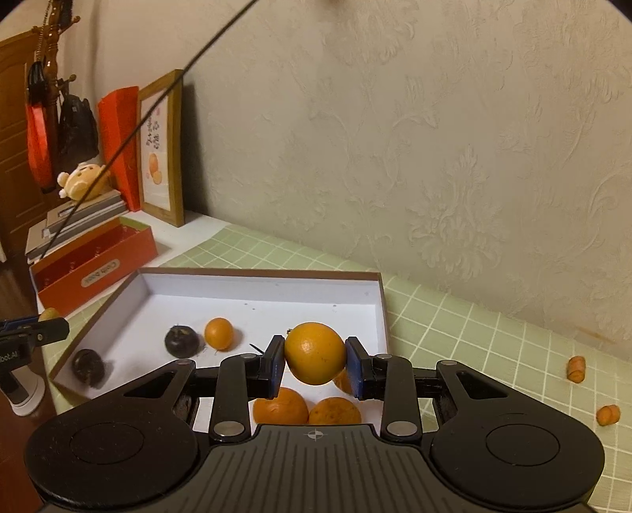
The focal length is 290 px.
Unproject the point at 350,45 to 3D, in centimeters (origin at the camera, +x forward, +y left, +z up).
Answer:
(29.6, -4.6, 29.1)

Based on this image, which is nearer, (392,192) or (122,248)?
(392,192)

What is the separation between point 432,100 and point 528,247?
205 millimetres

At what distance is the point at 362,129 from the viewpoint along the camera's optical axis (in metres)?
0.35

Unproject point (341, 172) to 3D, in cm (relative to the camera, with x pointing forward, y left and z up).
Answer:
(40.3, -3.9, 14.2)

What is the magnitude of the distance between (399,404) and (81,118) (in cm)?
136.9

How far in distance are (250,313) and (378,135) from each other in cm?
27.4

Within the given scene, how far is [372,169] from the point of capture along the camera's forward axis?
0.37 meters

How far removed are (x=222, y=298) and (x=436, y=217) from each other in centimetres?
29.3

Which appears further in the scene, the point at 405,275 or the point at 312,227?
the point at 312,227

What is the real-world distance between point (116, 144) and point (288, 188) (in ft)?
1.91

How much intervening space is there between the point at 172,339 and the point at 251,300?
115 millimetres

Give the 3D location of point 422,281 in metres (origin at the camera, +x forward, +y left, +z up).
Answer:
(0.402, -0.153, -0.014)

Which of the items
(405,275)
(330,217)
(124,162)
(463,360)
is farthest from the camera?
(124,162)

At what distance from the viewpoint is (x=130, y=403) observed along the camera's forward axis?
0.194ft

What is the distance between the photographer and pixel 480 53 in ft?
0.70

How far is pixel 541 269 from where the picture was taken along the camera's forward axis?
281mm

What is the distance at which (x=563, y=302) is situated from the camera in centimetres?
27.3

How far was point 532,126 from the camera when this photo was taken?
22.1 centimetres

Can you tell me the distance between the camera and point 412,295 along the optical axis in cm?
35.9

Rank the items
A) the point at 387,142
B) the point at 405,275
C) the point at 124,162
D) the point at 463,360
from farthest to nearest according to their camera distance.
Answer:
the point at 124,162
the point at 405,275
the point at 387,142
the point at 463,360

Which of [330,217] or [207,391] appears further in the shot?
[330,217]

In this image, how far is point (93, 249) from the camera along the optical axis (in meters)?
0.50
